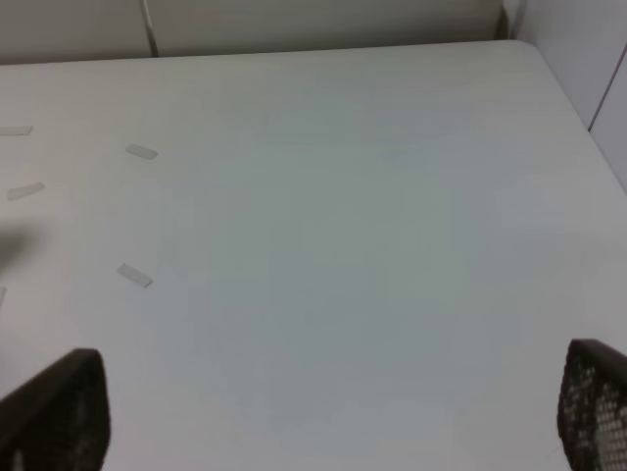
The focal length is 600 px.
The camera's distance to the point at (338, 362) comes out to 41.8cm.
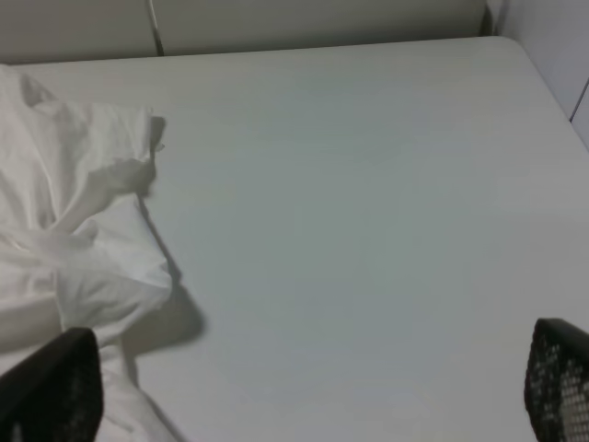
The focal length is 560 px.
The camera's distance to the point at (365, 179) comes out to 53.5cm.
